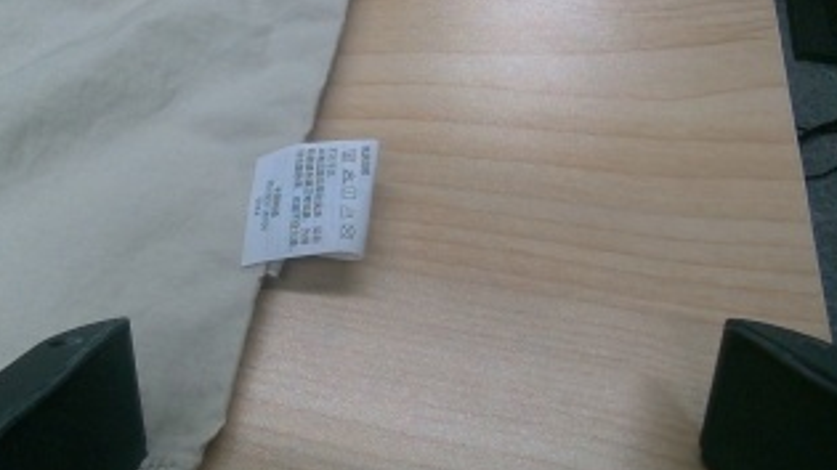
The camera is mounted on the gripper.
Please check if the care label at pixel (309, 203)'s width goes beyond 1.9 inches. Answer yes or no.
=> No
